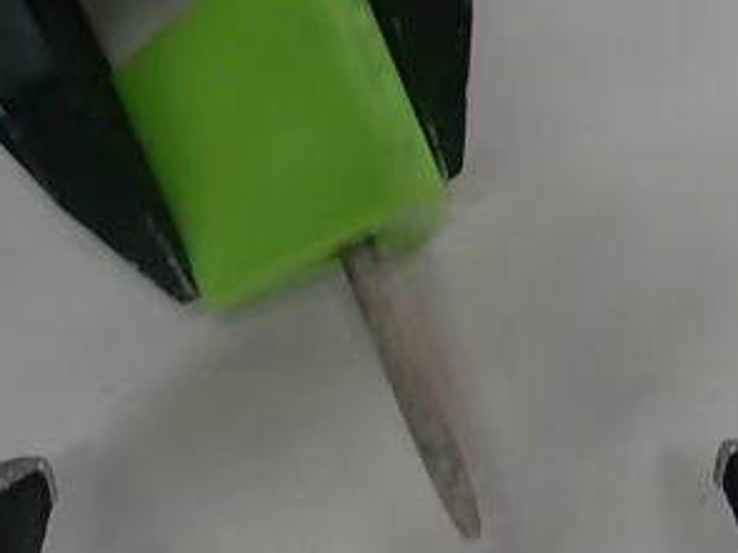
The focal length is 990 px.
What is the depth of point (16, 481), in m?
0.095
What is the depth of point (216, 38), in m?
0.098
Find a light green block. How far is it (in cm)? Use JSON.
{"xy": [271, 111], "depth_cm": 9.8}
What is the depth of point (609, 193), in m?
0.116
